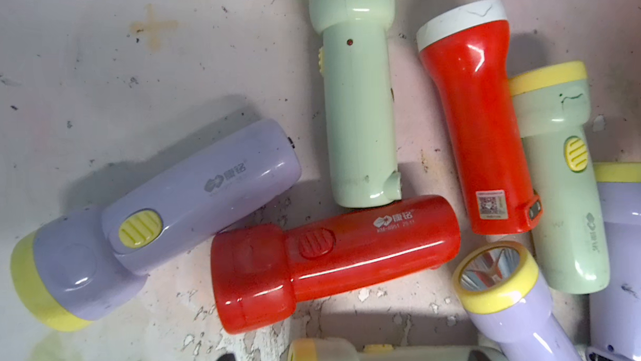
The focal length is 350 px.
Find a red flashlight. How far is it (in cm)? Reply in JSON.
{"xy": [276, 269], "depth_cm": 16.1}
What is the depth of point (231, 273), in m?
0.156
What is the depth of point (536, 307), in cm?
18.3
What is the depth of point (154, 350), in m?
0.187
